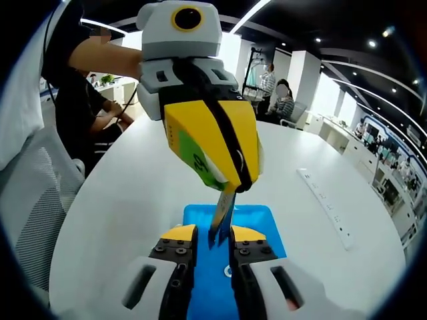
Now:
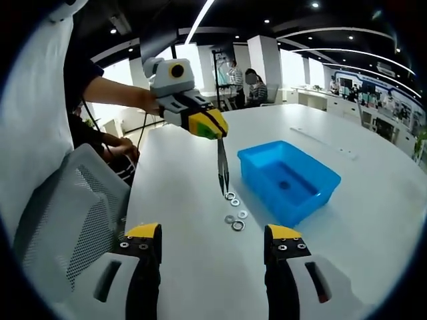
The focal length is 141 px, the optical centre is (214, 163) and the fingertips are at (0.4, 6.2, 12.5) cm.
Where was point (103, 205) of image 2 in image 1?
[54, 192]
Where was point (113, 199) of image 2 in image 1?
[66, 187]
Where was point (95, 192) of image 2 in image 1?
[51, 177]
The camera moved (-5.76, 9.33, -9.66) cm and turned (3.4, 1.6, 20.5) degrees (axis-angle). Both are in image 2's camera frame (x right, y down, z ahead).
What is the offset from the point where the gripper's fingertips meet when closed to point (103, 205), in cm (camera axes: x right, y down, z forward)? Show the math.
In image 1: (54, 192)
Lens distortion: too large to triangulate
Depth ≈ 20.6 cm
Right of the camera ≈ -22.0 cm
Down from the camera ≈ 8.3 cm
From the fingertips = (right, down, depth) - fingertips = (-22.0, 8.3, 20.6) - (0.4, 6.2, 12.5) = (-22.4, 2.1, 8.1) cm
If I closed now, would that point be between the fingertips? no
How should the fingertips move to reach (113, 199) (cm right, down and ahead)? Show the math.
In image 1: (66, 187)
Lens distortion: too large to triangulate
Depth ≈ 24.1 cm
Right of the camera ≈ -21.9 cm
Down from the camera ≈ 8.0 cm
From the fingertips = (right, down, depth) - fingertips = (-21.9, 8.0, 24.1) - (0.4, 6.2, 12.5) = (-22.3, 1.8, 11.6) cm
If I closed now, would that point be between the fingertips? no
